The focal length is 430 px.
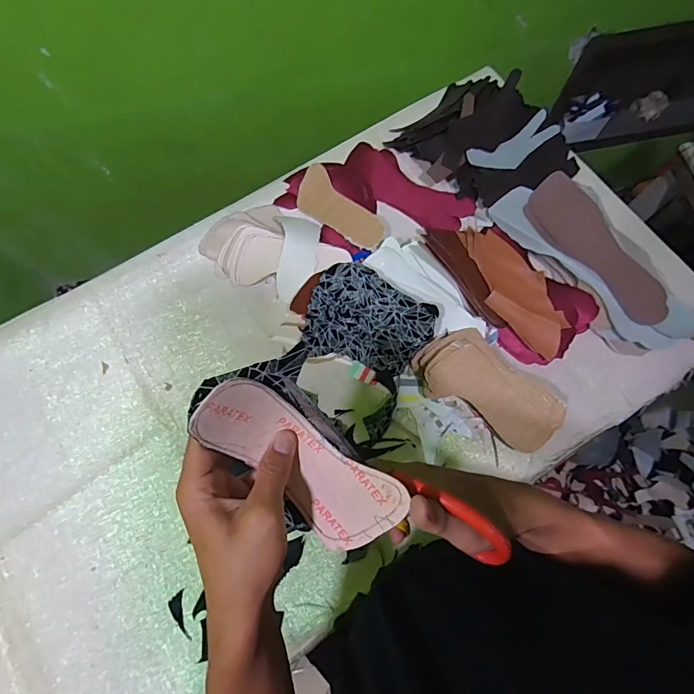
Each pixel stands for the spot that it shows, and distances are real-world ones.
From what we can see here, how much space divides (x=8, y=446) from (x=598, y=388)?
82.4cm

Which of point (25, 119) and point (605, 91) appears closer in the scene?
point (25, 119)

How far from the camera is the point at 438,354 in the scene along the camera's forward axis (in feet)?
1.854

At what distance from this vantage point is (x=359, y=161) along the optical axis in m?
0.715

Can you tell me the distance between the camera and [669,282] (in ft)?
2.059

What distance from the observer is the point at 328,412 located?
0.603 meters

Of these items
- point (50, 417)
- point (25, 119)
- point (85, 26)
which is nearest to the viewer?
point (50, 417)

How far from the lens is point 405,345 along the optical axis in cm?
57.5

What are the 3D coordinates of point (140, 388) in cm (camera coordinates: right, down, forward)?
(-29.6, 5.9, 61.4)

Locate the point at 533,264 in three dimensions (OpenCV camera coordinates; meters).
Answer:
(0.283, -0.125, 0.657)

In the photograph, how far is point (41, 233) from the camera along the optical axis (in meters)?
1.164

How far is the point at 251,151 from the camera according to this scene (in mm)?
1038

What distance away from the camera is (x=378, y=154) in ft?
2.359

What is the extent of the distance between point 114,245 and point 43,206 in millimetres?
197

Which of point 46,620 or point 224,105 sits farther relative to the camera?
point 224,105

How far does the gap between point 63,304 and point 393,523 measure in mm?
615

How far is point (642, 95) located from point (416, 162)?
96.3cm

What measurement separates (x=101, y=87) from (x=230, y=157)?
289 mm

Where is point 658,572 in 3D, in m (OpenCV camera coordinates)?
(0.225, 0.163, 0.312)

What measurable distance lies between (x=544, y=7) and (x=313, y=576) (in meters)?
1.148

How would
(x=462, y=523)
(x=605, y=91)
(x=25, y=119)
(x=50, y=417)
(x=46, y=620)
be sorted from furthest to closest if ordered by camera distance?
(x=605, y=91)
(x=25, y=119)
(x=50, y=417)
(x=46, y=620)
(x=462, y=523)

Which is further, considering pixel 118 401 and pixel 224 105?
pixel 224 105

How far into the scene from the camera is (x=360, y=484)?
0.289 metres
